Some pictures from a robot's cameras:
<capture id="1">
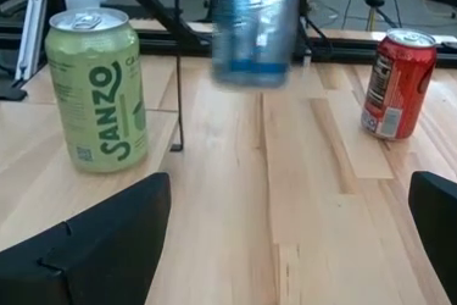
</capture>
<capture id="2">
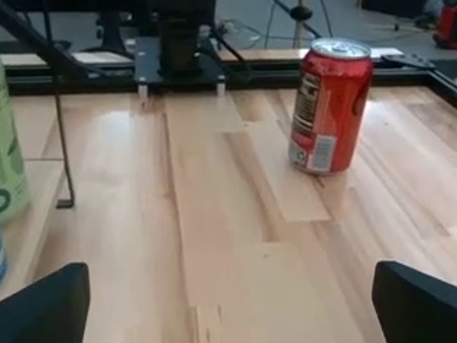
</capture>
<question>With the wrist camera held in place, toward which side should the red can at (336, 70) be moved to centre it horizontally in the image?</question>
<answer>left</answer>
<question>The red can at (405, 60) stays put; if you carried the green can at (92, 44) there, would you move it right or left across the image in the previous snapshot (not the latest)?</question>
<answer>right</answer>
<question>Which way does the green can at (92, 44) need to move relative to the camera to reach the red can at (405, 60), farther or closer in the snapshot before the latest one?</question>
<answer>farther</answer>
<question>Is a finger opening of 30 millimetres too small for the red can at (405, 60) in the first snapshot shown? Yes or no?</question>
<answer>yes</answer>
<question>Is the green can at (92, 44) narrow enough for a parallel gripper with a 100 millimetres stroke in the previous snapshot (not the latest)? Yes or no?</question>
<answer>yes</answer>
